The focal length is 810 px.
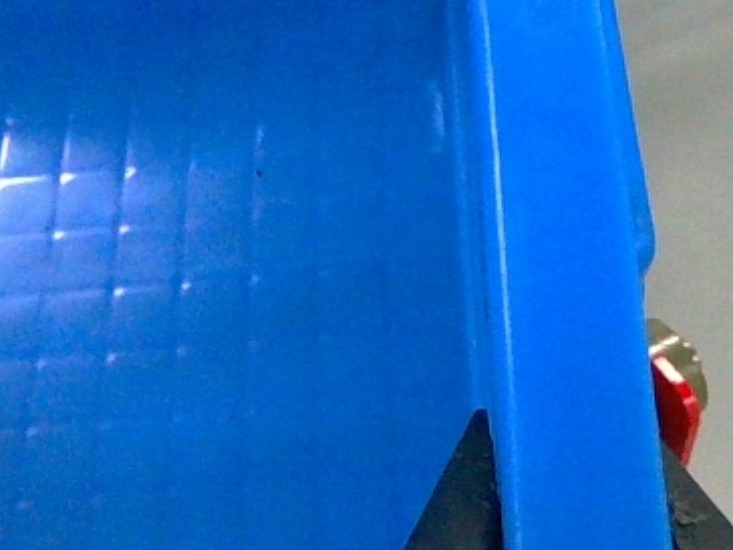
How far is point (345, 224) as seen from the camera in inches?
10.03

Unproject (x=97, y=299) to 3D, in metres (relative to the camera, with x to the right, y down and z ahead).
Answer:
(-0.079, 0.007, 0.256)

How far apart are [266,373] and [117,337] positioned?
0.046 metres

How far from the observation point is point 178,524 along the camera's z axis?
0.752 ft

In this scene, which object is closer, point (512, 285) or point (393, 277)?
point (512, 285)

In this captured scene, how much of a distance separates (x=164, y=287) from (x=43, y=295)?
3.8 centimetres

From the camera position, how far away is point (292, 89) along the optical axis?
279mm

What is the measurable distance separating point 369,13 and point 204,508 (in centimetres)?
17.1

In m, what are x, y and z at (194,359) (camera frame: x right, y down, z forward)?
(-0.049, 0.024, 0.244)

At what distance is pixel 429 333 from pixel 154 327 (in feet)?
0.265

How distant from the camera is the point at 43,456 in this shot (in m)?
0.244

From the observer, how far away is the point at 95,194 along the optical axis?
0.890ft

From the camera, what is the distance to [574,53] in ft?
0.286

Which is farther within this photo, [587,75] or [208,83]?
[208,83]

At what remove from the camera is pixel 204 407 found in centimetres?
23.9

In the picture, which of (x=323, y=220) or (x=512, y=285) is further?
(x=323, y=220)

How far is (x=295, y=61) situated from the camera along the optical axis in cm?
28.2

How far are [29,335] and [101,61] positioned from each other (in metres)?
0.099

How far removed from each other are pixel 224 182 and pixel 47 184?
58mm

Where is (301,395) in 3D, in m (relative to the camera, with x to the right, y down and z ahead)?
(-0.018, 0.034, 0.237)

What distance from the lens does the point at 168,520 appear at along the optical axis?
0.230 meters
